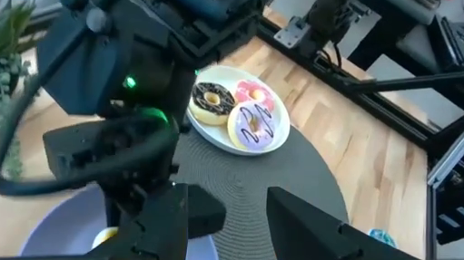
- How far forward along the gripper's pointing direction does the small pink donut at (251, 91) sit relative to the gripper's fingertips? Tell me briefly.
- About 410 mm along the axis.
- So is the small pink donut at (251, 91) left of the fingers, or right of them? Tell me briefly.
- Going by the photo, right.
